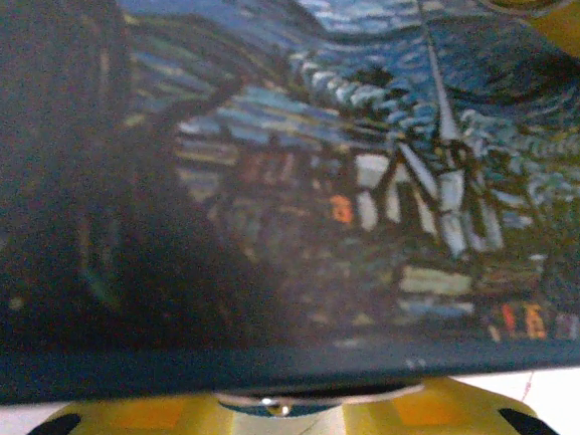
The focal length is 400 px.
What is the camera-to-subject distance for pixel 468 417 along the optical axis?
0.203ft

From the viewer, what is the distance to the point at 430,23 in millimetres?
49

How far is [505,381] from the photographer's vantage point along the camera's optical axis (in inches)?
5.03

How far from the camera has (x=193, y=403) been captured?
66 millimetres

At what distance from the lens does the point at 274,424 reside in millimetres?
97

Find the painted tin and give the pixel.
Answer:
(370, 201)

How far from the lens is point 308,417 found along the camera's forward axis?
3.95 inches

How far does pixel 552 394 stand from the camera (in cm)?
13.4

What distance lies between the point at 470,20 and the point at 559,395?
0.138m

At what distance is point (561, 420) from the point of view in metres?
0.132

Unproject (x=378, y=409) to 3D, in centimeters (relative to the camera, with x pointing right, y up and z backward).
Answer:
(1.4, -3.1, -6.4)

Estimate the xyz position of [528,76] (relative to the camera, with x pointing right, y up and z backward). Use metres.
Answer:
(0.032, 0.019, -0.053)

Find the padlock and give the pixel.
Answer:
(279, 405)

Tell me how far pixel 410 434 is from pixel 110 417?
1.85 inches

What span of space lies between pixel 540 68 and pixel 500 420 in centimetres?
5.2
